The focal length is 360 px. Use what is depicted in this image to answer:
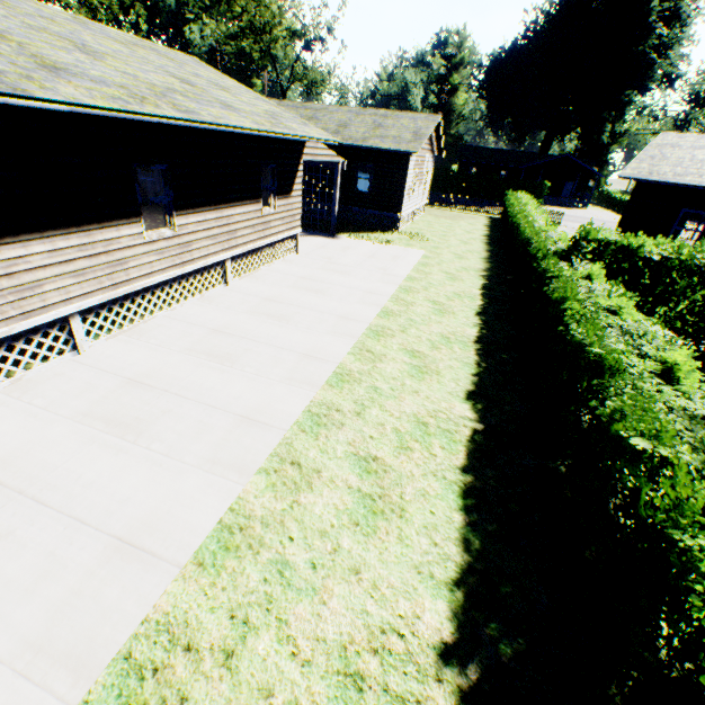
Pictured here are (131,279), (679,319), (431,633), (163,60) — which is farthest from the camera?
(163,60)

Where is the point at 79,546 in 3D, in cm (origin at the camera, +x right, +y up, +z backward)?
(-317, -226, -421)

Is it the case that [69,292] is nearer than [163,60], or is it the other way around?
[69,292]

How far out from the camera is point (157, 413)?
6257 mm

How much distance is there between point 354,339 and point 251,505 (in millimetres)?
5313

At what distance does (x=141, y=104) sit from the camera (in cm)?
643

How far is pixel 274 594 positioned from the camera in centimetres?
399

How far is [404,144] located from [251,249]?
1254 centimetres

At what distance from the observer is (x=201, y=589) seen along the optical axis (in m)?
3.95

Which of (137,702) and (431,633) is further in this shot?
(431,633)

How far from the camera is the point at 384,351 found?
9029 mm

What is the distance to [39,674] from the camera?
3.23 metres

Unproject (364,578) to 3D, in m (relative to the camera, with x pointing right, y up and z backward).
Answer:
(0.14, -2.64, -4.23)

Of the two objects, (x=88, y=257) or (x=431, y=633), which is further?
(x=88, y=257)

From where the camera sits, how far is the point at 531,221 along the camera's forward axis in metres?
16.7

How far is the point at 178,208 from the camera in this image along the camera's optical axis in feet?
29.5

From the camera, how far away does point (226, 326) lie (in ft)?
30.7

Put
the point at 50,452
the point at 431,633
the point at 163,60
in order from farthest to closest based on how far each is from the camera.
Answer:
the point at 163,60 → the point at 50,452 → the point at 431,633

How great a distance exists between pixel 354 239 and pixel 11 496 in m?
17.6

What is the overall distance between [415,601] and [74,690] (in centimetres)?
325

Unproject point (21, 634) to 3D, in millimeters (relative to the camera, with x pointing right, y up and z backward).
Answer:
(-3152, -2689, -3458)

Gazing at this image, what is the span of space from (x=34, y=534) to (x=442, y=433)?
5.91 m

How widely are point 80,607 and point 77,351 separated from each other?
5.49 metres
